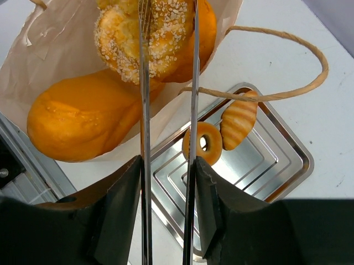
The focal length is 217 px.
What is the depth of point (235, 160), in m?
0.486
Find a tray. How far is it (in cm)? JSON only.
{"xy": [271, 171], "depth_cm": 48.4}
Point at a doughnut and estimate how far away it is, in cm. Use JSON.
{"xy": [202, 143], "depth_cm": 45.9}
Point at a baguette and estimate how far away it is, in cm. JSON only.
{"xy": [83, 118], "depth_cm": 17.7}
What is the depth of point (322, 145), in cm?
49.3
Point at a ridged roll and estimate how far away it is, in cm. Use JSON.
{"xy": [239, 119], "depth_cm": 44.9}
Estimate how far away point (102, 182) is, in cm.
9.6
